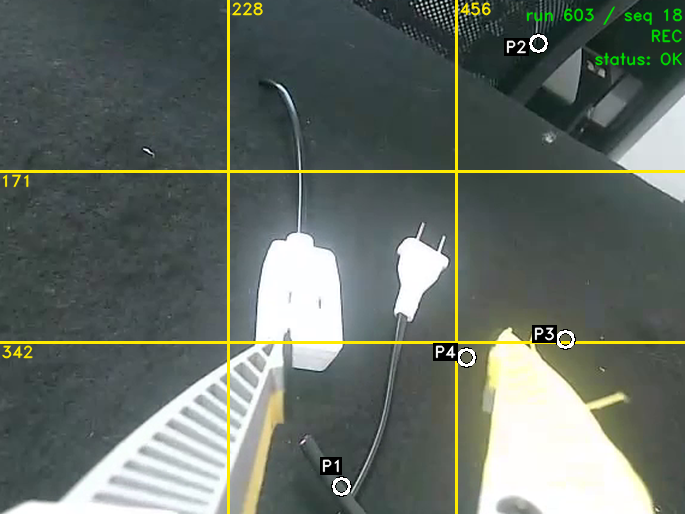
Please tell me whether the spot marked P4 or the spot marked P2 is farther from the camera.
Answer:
The spot marked P2
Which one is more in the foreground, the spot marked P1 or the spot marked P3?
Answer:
The spot marked P1
